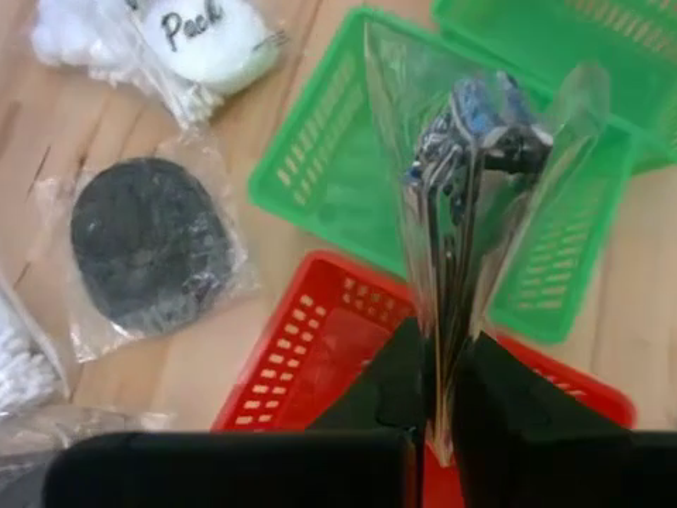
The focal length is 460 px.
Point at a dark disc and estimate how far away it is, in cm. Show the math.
Location: (151, 244)
Endpoints: (111, 168), (188, 322)
Apparent size = √((188 − 111)² + (322 − 168)²) = 172 px
Physical size ≈ 9.4 cm
Depth = focal length × physical size / apparent size = 460 × 9.4 / 172 = 25.1 cm
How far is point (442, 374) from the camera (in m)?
0.088
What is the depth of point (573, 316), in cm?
19.4
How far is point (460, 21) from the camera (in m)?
0.258
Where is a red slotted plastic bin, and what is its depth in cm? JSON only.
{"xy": [343, 309], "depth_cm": 24.3}
